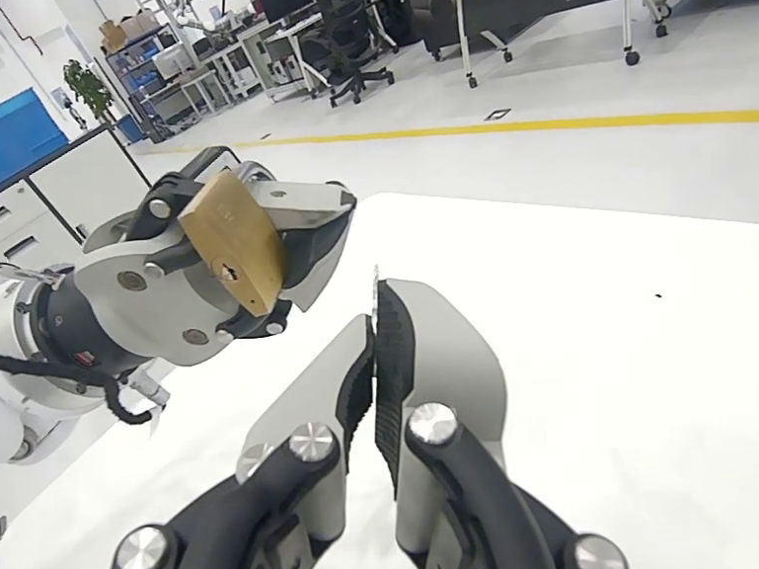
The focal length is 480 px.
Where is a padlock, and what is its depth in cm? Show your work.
Pixel: (231, 253)
Endpoints: (199, 191), (279, 294)
Apparent span = √((279 - 199)² + (294 - 191)²) = 130 px
Actual span ≈ 4.8 cm
Depth = focal length · actual span / apparent span = 480 · 4.8 / 130 = 17.7 cm
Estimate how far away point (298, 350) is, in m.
0.472
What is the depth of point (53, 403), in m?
0.239
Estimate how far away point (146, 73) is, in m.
5.613
